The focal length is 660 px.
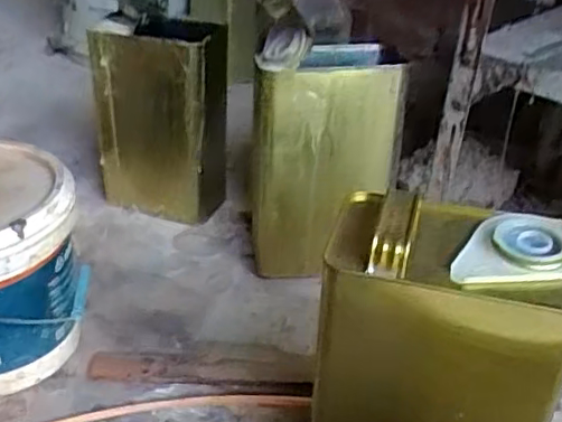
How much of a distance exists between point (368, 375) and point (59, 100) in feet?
3.24

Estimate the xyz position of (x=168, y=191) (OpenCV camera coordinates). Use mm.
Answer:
(-171, -29, 1000)

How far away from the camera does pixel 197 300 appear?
796 millimetres

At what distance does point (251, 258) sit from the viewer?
2.851 feet

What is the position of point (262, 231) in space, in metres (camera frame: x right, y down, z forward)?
(-0.023, 0.025, 0.815)

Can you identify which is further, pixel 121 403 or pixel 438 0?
pixel 438 0

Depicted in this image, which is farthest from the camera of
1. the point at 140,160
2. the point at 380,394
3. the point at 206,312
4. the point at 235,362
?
the point at 140,160

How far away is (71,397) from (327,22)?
31.27 inches

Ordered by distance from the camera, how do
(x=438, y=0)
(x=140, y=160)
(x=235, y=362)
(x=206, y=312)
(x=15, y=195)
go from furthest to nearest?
(x=438, y=0)
(x=140, y=160)
(x=206, y=312)
(x=235, y=362)
(x=15, y=195)

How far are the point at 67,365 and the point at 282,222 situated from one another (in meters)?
0.30

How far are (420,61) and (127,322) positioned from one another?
0.63m

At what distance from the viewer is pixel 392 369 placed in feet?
1.56

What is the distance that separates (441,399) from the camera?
472mm

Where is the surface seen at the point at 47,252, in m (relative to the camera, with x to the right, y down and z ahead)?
(-0.218, 0.038, 0.600)

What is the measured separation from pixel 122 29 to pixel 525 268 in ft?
1.88

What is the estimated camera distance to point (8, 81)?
1.37 meters

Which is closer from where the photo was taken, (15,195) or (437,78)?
(15,195)

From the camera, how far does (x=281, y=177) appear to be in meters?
0.76

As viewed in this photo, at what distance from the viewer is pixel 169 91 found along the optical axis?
0.85 metres

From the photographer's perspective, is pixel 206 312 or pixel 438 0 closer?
pixel 206 312

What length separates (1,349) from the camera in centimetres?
61.8

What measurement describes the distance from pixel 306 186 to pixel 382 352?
31.8cm

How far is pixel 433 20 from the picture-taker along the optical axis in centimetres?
111.8
